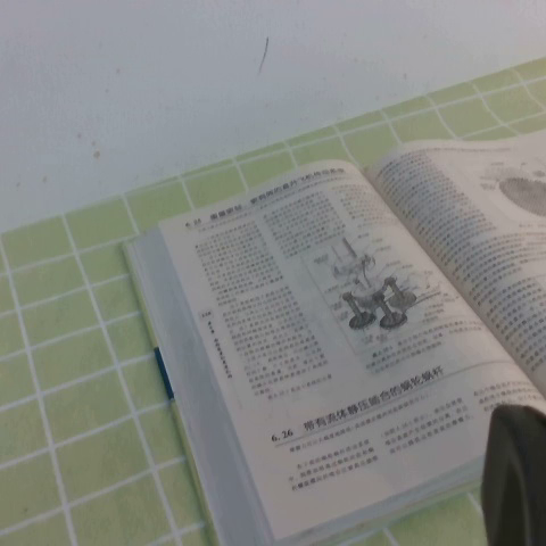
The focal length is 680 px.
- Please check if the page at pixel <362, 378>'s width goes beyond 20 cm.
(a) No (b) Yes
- (a)
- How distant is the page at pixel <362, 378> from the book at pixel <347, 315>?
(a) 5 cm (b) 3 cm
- (a)
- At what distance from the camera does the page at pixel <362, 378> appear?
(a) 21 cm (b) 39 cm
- (b)
